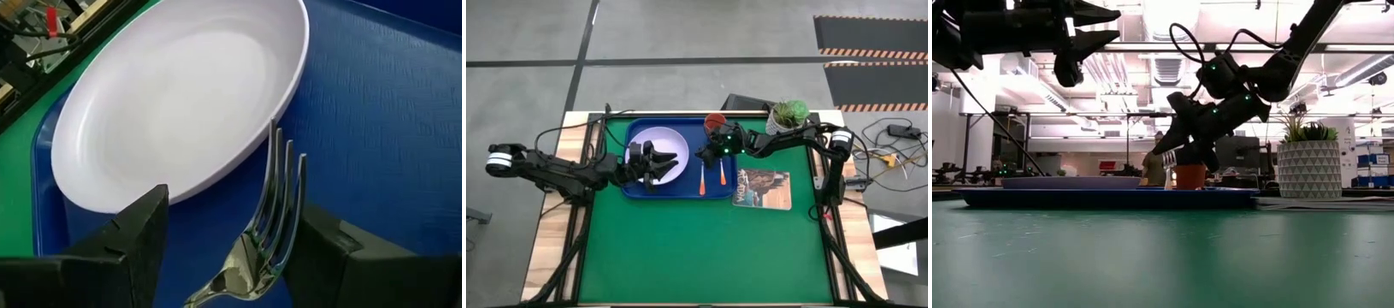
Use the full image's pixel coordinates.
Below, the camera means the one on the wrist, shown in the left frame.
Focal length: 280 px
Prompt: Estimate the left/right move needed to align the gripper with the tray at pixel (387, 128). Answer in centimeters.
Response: right 9.9

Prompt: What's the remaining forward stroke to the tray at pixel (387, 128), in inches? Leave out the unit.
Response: 2.3

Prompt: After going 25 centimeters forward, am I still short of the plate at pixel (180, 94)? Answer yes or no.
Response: no

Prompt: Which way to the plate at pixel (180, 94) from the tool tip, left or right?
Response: left

